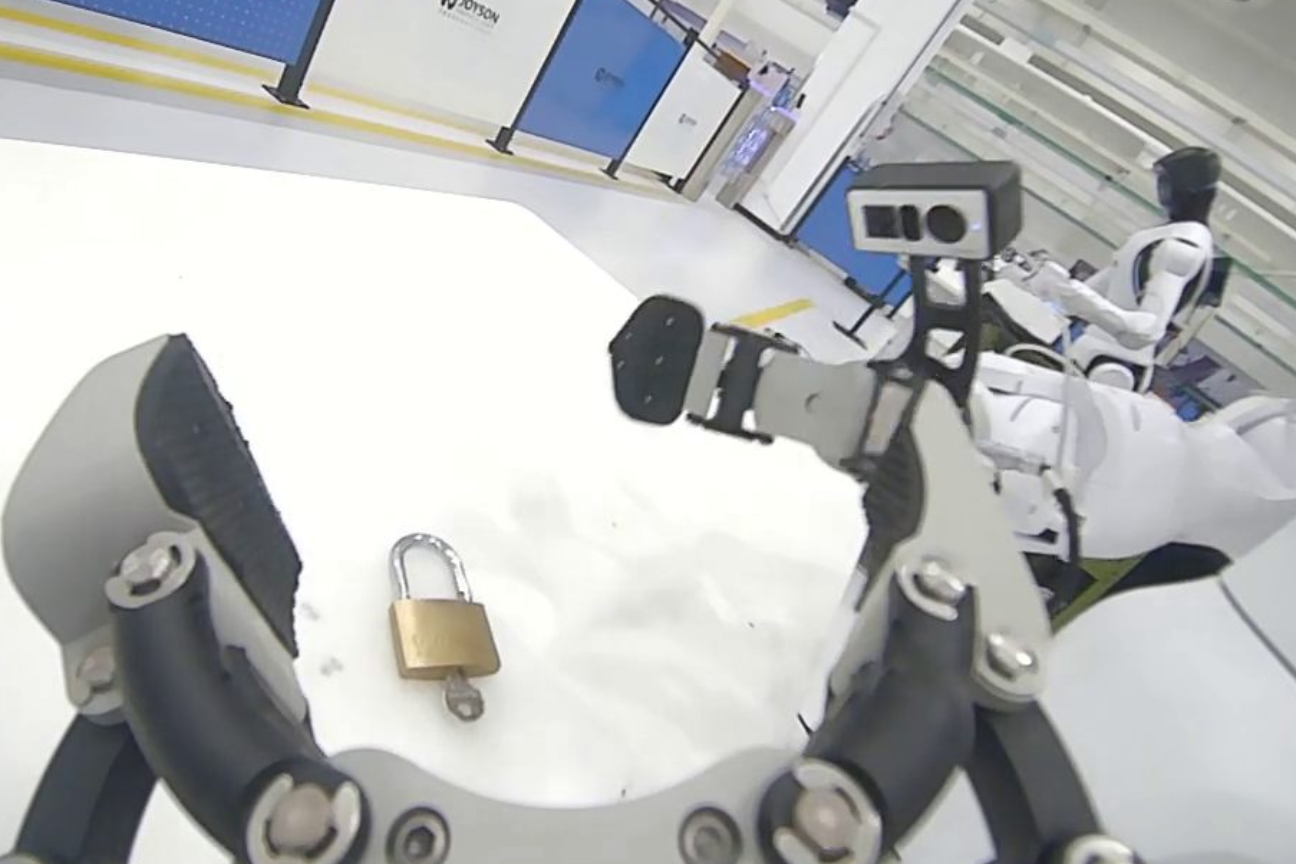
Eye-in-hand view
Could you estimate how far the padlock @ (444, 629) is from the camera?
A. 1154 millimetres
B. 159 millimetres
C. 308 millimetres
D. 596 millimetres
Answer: C. 308 millimetres
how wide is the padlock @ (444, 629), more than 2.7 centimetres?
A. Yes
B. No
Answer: A. Yes
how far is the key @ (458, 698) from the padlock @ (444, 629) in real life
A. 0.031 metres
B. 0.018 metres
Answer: A. 0.031 metres
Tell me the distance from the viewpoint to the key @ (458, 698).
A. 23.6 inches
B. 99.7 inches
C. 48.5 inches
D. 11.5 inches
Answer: D. 11.5 inches
